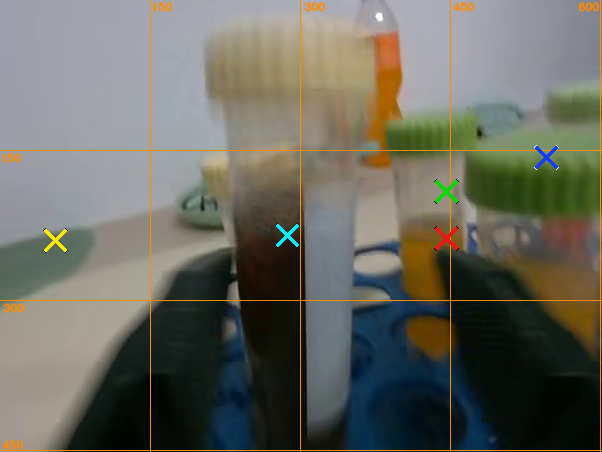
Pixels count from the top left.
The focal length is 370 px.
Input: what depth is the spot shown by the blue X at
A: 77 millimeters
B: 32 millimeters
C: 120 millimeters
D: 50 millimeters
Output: A: 77 millimeters
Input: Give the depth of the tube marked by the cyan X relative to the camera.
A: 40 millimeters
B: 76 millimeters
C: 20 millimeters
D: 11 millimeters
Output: B: 76 millimeters
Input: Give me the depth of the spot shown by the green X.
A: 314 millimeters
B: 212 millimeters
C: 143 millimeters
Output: C: 143 millimeters
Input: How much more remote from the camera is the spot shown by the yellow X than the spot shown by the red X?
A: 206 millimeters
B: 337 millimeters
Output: B: 337 millimeters
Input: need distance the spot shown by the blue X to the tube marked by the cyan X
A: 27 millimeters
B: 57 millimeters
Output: B: 57 millimeters
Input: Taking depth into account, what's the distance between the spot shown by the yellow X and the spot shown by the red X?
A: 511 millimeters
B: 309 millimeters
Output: A: 511 millimeters
